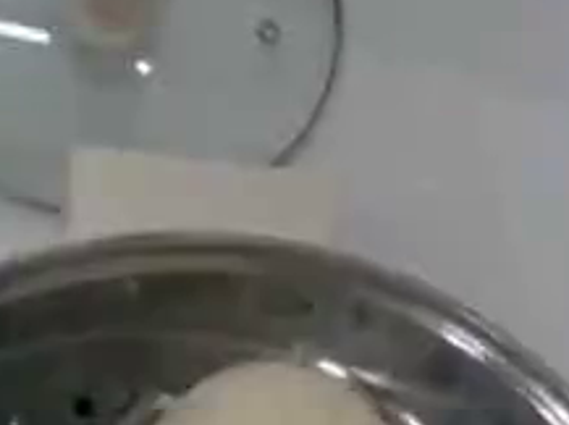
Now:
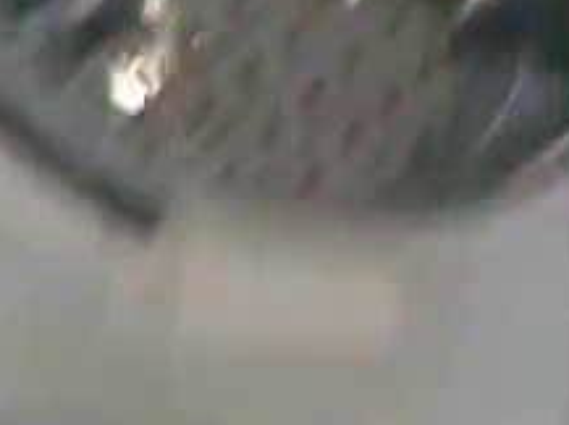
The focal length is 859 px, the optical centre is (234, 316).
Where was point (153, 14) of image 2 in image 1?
out of view
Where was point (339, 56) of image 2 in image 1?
out of view
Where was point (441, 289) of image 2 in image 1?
out of view
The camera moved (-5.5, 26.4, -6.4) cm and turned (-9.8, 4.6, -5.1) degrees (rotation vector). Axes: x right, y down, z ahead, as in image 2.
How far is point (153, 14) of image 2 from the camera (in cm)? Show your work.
In image 1: out of view, so can't triangulate
Estimated depth: about 30.5 cm
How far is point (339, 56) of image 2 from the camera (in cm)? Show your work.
In image 1: out of view, so can't triangulate
Estimated depth: about 33.6 cm
